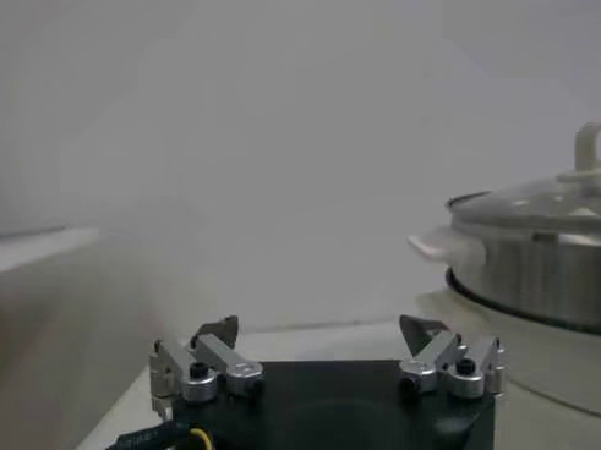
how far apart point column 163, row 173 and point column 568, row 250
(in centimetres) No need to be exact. 57
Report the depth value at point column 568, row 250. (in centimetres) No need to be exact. 24
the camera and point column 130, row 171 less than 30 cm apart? nope
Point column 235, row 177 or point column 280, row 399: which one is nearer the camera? point column 280, row 399
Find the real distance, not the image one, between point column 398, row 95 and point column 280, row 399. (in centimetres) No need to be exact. 56
